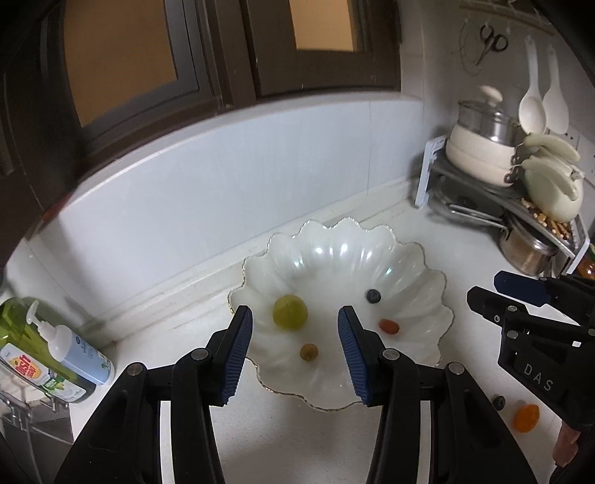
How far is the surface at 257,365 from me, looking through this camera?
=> 8.7 inches
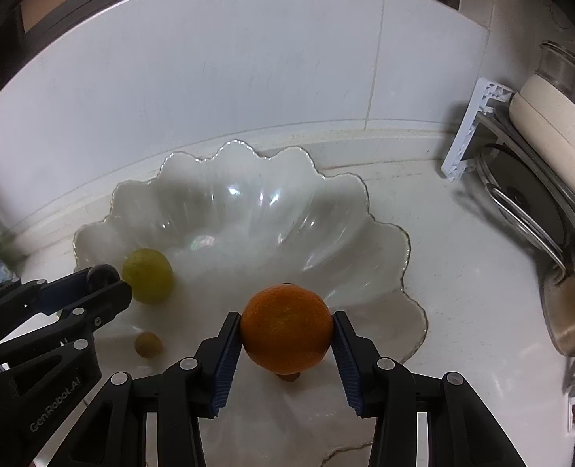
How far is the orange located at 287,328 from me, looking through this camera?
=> 3.8 inches
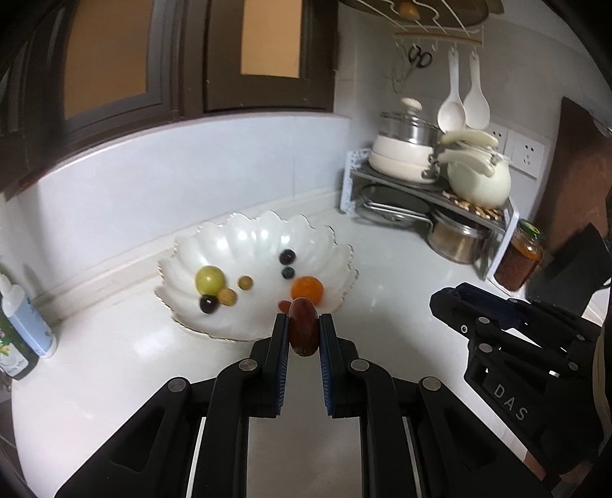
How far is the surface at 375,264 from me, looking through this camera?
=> 17.0 inches
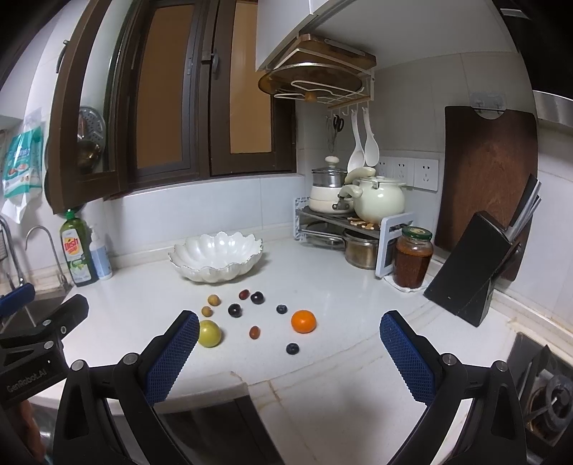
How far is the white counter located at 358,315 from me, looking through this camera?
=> 16.9 inches
